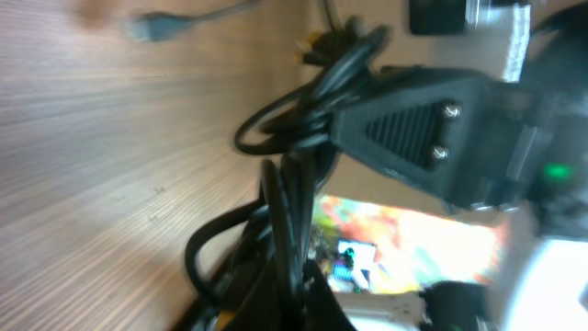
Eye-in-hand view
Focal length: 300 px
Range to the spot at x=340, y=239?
about 2.694 metres
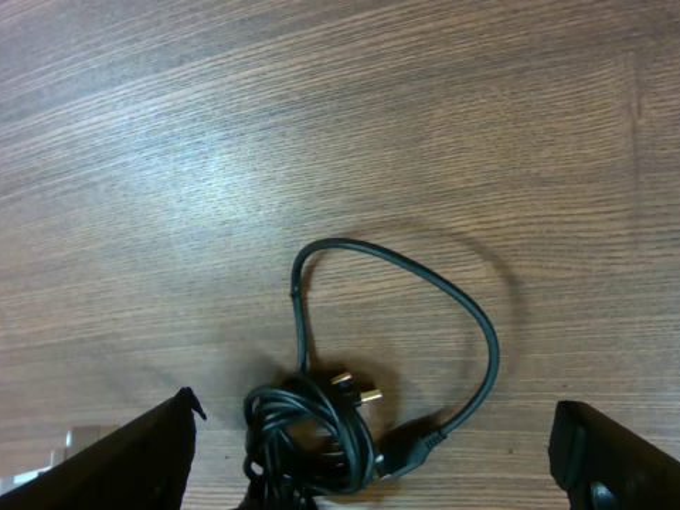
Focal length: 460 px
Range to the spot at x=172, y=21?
about 0.264 metres
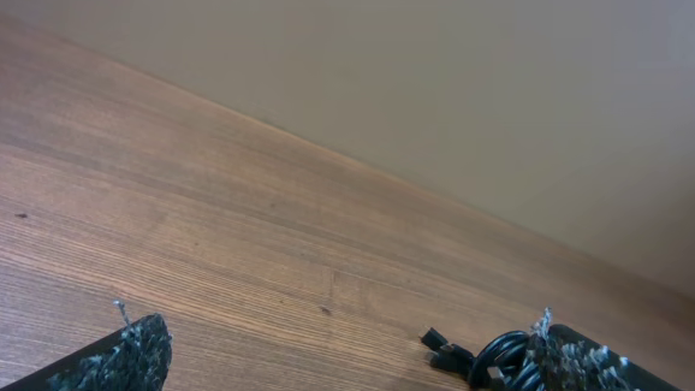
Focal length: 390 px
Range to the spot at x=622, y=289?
about 0.665 metres
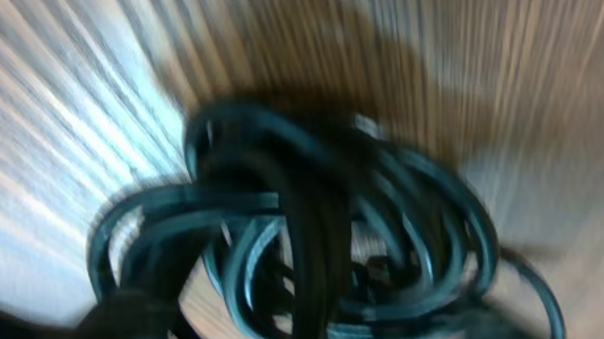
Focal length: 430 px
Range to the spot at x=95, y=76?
about 0.108 metres
